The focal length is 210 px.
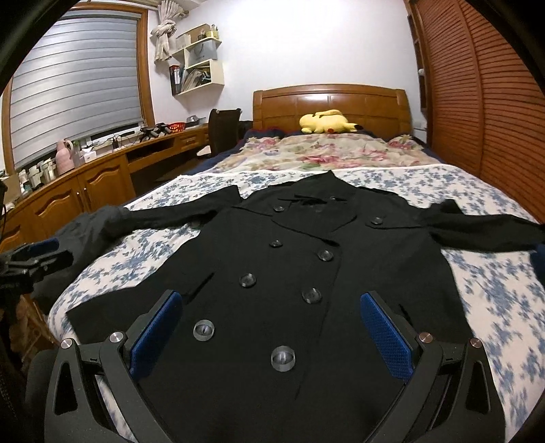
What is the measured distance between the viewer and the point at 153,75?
1466 millimetres

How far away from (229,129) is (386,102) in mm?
1375

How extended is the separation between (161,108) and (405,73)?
94.09 inches

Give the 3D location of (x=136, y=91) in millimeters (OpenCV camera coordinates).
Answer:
(-1225, -1254, 1390)

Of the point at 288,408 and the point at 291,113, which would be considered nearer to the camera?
the point at 288,408

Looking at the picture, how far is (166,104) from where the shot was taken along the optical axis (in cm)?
176.3

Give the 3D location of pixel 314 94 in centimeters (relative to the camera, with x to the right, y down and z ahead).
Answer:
(40.3, -115.8, 157.9)

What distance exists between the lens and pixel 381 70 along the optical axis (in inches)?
51.55

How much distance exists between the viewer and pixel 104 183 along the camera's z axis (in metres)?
0.950

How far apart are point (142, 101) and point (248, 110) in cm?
105.8

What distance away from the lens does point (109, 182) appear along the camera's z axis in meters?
0.988

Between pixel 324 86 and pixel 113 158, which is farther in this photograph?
pixel 324 86

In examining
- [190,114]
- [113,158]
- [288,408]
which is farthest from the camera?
[190,114]

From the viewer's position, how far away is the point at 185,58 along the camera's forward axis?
155.1 centimetres

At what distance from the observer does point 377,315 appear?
8.6cm

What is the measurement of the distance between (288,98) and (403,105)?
105.7 cm

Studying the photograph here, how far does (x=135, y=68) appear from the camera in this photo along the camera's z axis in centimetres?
126.7

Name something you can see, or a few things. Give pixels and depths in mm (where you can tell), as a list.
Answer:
- wooden headboard (330, 102): 1559 mm
- black double-breasted coat (306, 259)
- blue-and-white floral bedspread (483, 283)
